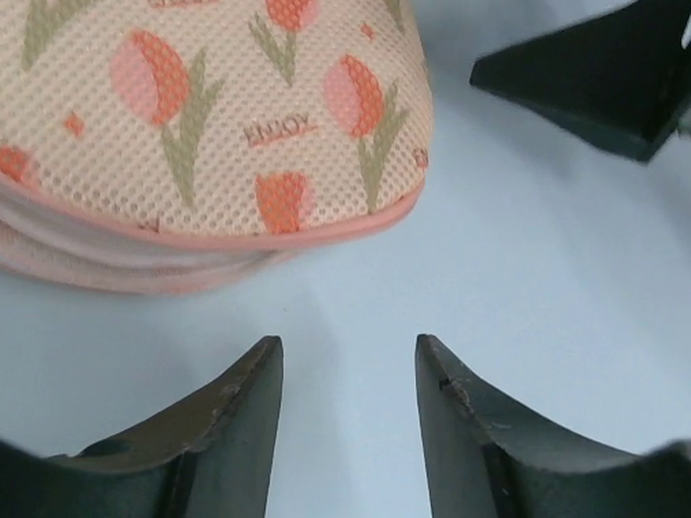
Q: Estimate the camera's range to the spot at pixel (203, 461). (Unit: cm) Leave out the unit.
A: 7.4
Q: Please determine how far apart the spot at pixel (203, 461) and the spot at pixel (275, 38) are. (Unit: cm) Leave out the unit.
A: 13.0
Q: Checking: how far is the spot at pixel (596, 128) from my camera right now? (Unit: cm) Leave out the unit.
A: 21.9
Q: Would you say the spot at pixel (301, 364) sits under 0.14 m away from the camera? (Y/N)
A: N.
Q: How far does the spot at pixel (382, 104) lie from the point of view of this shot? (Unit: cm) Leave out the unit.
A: 17.4
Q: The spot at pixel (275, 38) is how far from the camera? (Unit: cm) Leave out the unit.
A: 16.3
